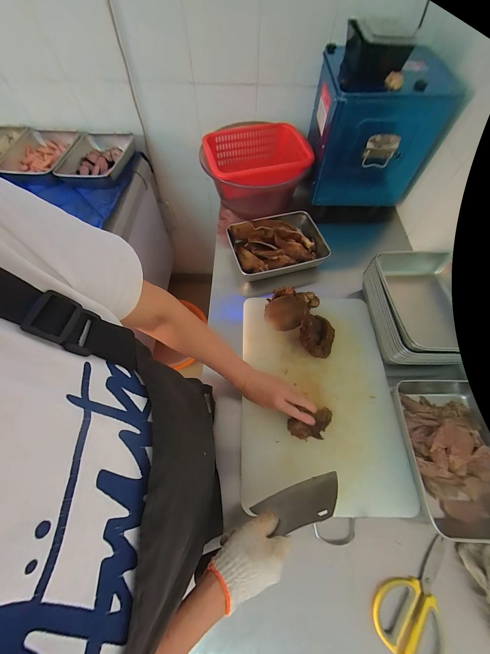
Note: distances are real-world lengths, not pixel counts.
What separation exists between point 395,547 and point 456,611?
102mm

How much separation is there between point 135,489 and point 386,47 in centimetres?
84.9

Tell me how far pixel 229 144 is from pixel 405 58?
48.1 cm

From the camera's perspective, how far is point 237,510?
0.47 metres

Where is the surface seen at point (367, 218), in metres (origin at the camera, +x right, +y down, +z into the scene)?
(0.412, -0.364, 0.809)

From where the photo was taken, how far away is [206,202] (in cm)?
112.1

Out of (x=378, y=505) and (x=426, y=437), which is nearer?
(x=378, y=505)

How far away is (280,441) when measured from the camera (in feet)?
1.55

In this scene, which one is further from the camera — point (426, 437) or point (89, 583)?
point (426, 437)

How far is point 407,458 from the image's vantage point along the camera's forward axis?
1.506ft

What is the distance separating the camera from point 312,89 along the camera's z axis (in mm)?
751

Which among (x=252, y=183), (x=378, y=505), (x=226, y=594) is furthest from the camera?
(x=252, y=183)

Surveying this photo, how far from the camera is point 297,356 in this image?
556 mm

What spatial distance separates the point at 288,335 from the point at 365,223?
55.4 cm

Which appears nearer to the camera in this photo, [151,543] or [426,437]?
[151,543]

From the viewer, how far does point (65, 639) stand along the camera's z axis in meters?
0.11

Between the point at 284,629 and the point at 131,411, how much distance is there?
49.1 centimetres

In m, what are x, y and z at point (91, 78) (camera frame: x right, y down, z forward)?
(-0.521, -0.841, 0.818)

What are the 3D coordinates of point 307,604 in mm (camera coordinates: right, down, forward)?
(103, 457, 398)

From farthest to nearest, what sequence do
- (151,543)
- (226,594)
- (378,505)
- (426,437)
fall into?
(426,437)
(378,505)
(226,594)
(151,543)

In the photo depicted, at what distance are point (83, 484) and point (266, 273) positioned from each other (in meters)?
0.57

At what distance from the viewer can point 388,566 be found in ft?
1.43

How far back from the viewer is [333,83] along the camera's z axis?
2.214 ft
